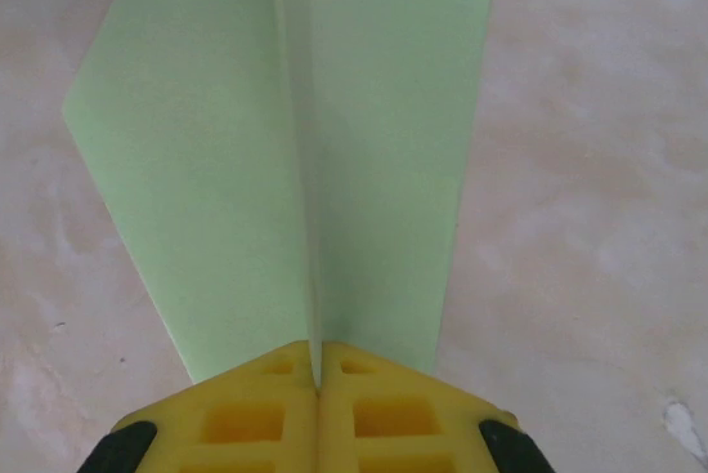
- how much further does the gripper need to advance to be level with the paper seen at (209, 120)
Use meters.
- 0.046 m
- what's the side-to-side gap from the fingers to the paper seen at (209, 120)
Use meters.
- 0.025 m to the left
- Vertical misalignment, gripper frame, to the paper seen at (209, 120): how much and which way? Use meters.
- 0.032 m up
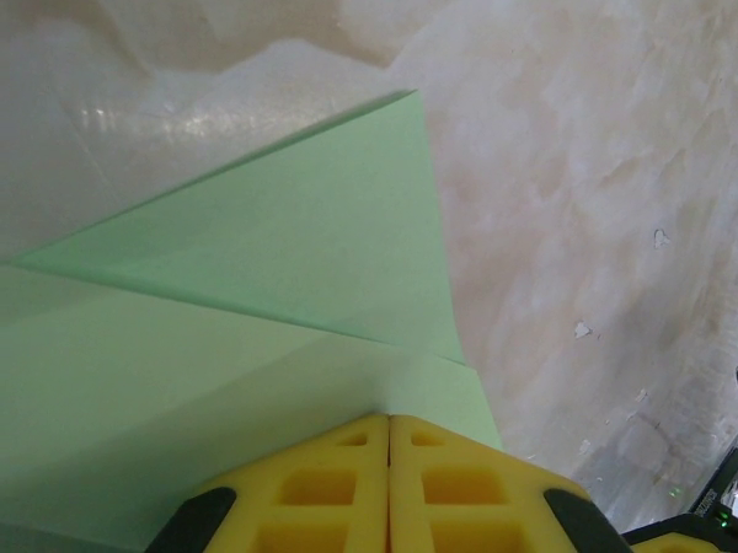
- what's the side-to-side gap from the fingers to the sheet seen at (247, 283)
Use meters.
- 0.020 m to the left
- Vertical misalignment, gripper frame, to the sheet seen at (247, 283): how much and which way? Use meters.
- 0.040 m up
